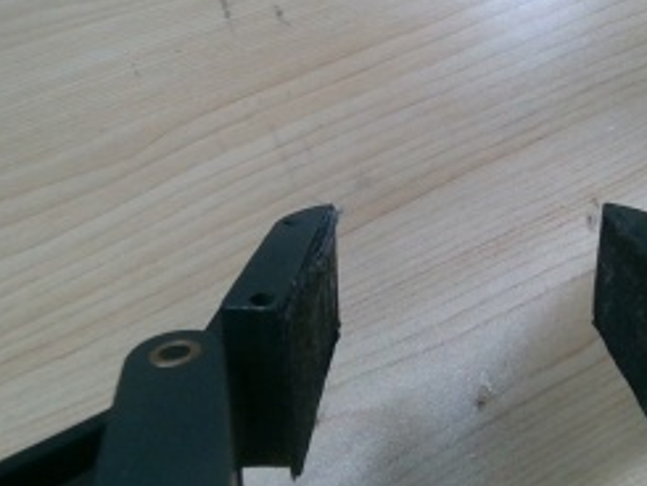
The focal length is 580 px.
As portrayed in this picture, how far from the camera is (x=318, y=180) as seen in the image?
195 mm

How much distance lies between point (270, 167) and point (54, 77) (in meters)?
0.113

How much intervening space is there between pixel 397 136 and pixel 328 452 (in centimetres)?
10.6

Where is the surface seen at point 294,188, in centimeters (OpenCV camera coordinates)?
(-0.9, -1.8, 19.5)

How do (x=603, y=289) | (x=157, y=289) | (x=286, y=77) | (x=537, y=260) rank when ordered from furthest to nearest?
(x=286, y=77) > (x=157, y=289) > (x=537, y=260) > (x=603, y=289)

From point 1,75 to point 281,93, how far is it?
126mm

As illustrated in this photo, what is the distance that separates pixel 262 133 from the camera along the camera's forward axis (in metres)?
0.212

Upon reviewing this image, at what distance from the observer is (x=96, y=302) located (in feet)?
0.619

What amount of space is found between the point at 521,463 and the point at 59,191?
177mm

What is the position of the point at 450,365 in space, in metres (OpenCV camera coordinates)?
(0.034, 0.033, 0.153)

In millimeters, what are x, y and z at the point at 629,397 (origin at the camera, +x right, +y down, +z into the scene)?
(78, 40, 138)

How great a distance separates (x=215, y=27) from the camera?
0.821ft

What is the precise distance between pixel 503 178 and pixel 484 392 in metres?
0.070

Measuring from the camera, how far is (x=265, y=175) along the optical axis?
20.1 cm

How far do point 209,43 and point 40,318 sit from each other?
0.126 meters

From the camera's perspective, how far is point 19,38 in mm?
272

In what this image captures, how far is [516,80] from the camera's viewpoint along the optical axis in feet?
0.656

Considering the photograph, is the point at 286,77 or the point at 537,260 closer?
the point at 537,260

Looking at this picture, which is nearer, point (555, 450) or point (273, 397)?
point (273, 397)

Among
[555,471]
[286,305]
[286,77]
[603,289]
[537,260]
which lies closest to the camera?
[286,305]

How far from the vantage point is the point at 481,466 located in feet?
0.455

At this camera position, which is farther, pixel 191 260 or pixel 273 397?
pixel 191 260

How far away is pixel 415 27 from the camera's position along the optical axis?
22.5cm
